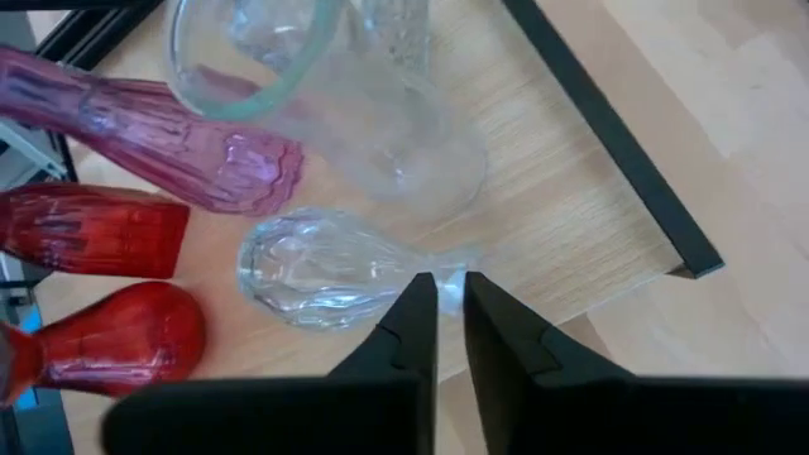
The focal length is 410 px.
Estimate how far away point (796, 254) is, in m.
0.278
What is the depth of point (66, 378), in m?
0.205
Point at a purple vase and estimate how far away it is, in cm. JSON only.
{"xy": [220, 163], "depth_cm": 20.6}
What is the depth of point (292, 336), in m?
0.242
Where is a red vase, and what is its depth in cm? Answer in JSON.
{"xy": [89, 229], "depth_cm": 23.0}
